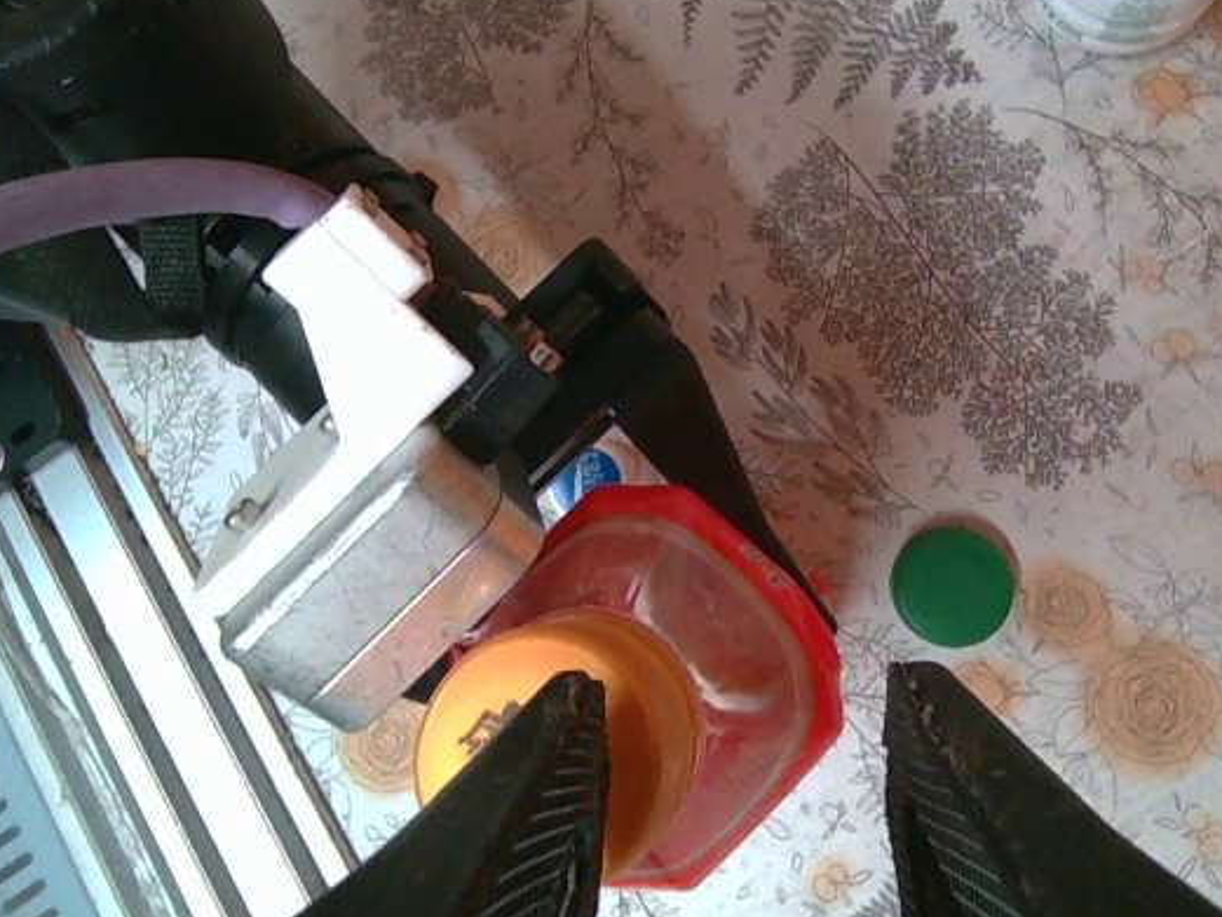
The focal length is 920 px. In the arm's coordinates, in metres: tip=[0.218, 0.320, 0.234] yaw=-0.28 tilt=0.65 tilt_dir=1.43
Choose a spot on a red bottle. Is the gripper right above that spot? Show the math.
Red bottle: at (761, 636)
Where the gripper would land: (778, 665)
Offset right in the picture: about -0.002 m
Offset up in the picture: about 0.005 m
Picture right, in the arm's axes = (cos(yaw), sin(yaw)) = (cos(-0.28), sin(-0.28)) = (0.961, -0.276)
Picture up, in the arm's axes = (-sin(yaw), cos(yaw)) = (0.276, 0.961)
Move = offset right * picture right + offset up * picture up = -0.002 * (0.961, -0.276) + 0.005 * (0.276, 0.961) = (-0.001, 0.005) m
Target = tip + move = (0.218, 0.320) + (-0.001, 0.005) = (0.217, 0.325) m
Length of the move = sqrt((-0.001)^2 + 0.005^2) = 0.005 m
Lined up (within 0.02 m)? 0.005 < 0.02, so yes
